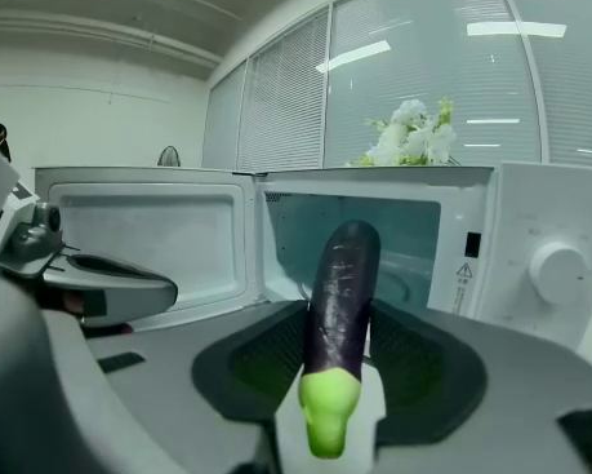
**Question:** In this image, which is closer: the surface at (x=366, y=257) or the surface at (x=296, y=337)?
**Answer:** The surface at (x=296, y=337)

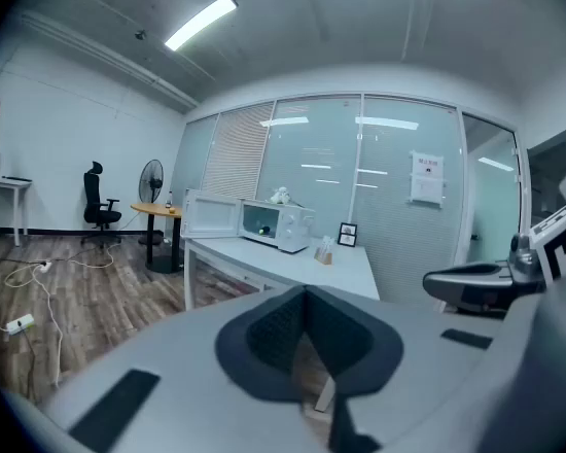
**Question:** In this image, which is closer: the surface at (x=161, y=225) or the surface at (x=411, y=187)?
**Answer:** The surface at (x=411, y=187)

